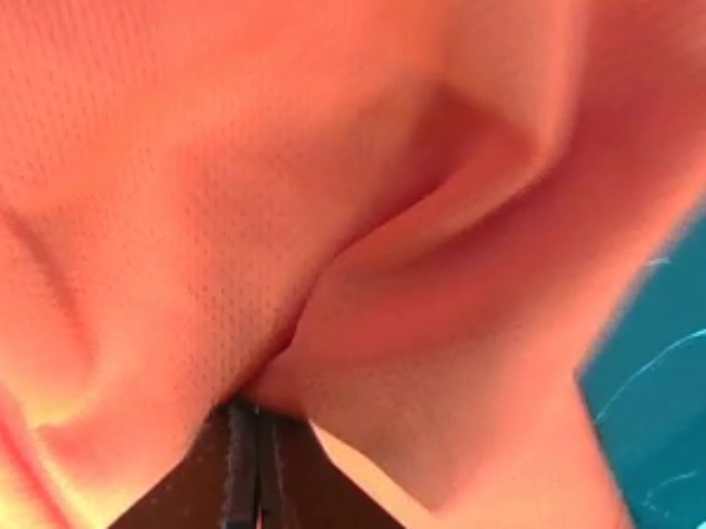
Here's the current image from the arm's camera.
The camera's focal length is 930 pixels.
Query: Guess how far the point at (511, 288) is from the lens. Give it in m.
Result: 0.126 meters
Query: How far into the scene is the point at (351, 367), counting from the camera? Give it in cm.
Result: 13.0 centimeters
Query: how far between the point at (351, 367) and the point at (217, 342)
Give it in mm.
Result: 19 millimeters
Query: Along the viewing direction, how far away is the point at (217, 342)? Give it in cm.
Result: 12.9 centimeters
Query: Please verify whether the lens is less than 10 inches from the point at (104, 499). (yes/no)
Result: yes
